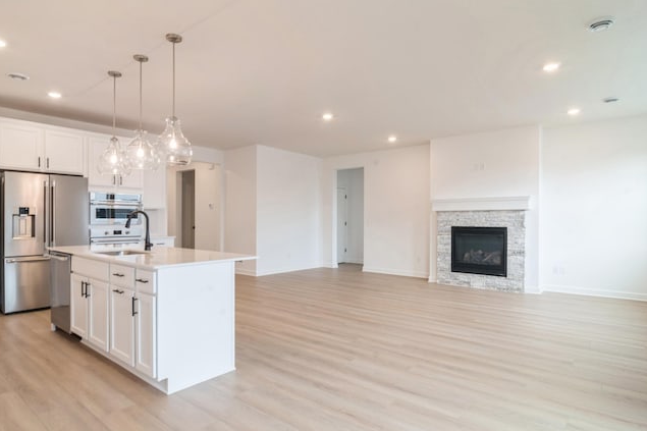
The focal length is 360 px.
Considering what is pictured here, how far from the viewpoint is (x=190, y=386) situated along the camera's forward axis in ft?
8.56

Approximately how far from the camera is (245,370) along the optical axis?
9.50 feet

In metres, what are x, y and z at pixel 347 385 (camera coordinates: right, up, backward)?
(0.18, -1.24, -2.63)

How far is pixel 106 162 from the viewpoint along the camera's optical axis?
3931 millimetres

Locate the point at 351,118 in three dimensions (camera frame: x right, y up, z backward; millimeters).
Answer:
(428, 1505, -5616)

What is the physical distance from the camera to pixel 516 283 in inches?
239

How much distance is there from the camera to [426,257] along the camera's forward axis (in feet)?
24.4

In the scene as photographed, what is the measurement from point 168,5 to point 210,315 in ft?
7.52

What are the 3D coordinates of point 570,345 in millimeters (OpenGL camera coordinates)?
(2369, -1253, -3468)

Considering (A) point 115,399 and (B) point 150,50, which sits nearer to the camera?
(A) point 115,399

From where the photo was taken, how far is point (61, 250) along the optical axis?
369 centimetres

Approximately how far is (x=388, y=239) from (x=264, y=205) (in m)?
2.83

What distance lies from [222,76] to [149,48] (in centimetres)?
81

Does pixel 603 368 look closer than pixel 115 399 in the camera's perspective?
No

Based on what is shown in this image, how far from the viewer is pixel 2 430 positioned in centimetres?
206

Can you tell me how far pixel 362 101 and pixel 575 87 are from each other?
2500mm

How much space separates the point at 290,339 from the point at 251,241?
4204 mm

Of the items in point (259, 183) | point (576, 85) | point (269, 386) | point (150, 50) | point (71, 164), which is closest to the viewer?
point (269, 386)

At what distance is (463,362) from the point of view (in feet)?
10.1

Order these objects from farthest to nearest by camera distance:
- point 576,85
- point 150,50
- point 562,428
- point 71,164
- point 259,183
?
1. point 259,183
2. point 71,164
3. point 576,85
4. point 150,50
5. point 562,428

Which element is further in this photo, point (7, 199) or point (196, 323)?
point (7, 199)

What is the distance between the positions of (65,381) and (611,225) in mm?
7151

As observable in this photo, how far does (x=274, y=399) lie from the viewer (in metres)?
2.42
